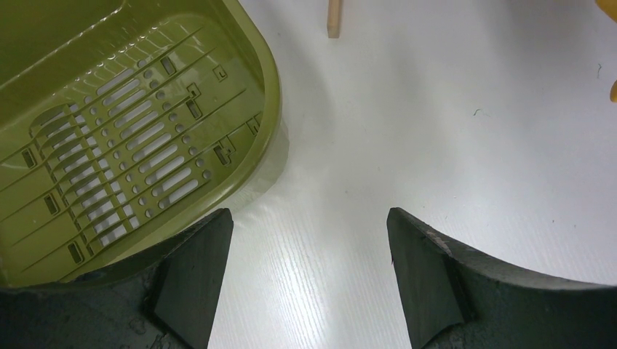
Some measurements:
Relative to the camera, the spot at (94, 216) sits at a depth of 35 centimetres.
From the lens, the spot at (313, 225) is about 34 centimetres away.
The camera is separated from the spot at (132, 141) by 36 centimetres.
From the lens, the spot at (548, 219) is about 32 centimetres away.
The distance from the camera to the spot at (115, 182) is 35 centimetres.
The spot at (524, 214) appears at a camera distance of 32 centimetres.
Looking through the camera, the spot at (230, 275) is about 34 centimetres away.
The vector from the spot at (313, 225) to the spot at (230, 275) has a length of 11 centimetres.
